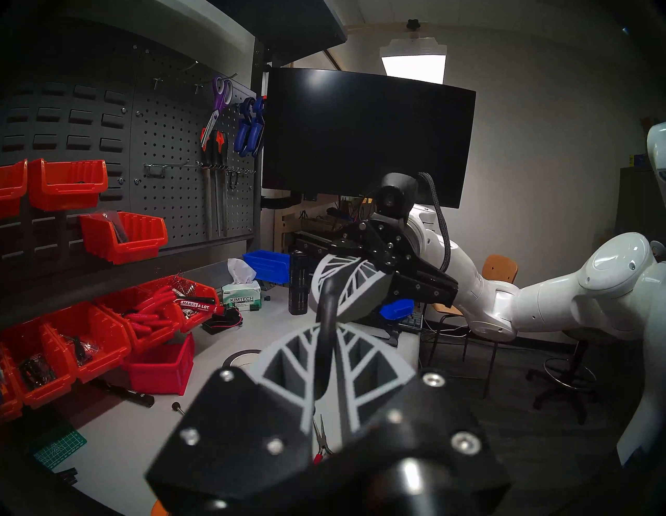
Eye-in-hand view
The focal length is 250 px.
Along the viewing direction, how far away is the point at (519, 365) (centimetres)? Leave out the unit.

195.5

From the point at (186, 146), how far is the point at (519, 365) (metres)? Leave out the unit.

2.695

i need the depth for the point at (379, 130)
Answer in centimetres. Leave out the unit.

70.6

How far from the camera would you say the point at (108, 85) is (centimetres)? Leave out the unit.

38.6

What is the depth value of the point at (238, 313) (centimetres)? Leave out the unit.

69.9

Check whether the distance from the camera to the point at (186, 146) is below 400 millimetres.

no

